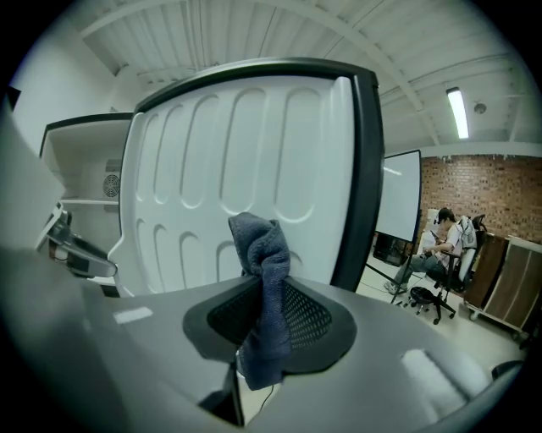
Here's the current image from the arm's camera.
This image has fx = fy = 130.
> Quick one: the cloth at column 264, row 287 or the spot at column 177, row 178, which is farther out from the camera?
The spot at column 177, row 178
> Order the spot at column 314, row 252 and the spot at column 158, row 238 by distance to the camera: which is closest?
The spot at column 314, row 252
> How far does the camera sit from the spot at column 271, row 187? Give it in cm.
About 12.4 cm
